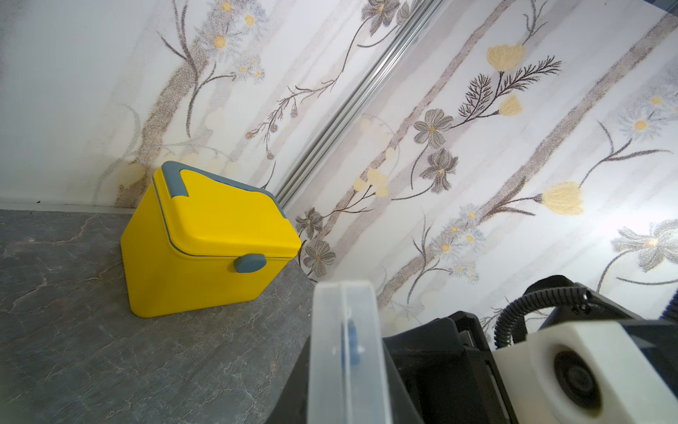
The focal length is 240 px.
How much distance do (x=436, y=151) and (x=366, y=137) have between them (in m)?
0.199

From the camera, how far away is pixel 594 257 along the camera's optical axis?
49.4 cm

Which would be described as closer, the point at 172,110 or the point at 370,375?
the point at 370,375

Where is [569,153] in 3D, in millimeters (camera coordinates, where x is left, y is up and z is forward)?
(-493, 116, 520)

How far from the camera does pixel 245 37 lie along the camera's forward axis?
0.397m

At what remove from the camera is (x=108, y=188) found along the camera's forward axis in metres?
0.393

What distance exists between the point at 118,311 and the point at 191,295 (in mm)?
78

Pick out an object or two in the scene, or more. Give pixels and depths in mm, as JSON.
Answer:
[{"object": "yellow box", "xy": [205, 241], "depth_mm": 279}]

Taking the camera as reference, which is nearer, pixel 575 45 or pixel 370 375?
pixel 370 375

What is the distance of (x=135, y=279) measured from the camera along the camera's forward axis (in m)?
0.310

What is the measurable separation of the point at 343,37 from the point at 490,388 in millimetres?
617

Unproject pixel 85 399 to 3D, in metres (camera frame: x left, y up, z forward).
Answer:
(0.251, -0.171, 0.229)

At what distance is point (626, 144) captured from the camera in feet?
1.602

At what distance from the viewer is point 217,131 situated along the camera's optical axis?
47.3 centimetres

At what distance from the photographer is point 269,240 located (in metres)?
0.364

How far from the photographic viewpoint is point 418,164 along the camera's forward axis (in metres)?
0.631

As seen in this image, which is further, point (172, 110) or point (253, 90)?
point (253, 90)

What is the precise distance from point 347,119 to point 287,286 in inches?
18.09
